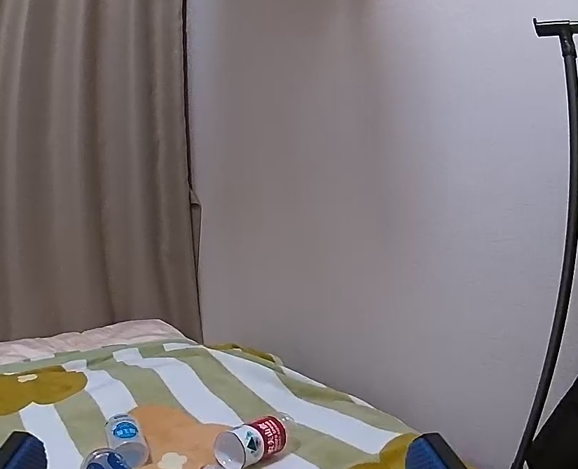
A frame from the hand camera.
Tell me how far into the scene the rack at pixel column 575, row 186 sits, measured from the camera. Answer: ~39.2cm
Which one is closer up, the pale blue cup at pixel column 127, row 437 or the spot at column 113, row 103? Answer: the pale blue cup at pixel column 127, row 437
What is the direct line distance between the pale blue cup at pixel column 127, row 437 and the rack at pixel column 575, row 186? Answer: ~65.1cm
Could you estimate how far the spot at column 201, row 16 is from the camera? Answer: ~119.7cm
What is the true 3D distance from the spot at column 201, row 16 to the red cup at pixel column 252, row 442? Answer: ~119.2cm
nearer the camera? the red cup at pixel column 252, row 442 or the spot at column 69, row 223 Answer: the red cup at pixel column 252, row 442
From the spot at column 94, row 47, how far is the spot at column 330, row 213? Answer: ~87.8cm
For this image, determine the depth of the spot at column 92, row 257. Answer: ~115.1cm
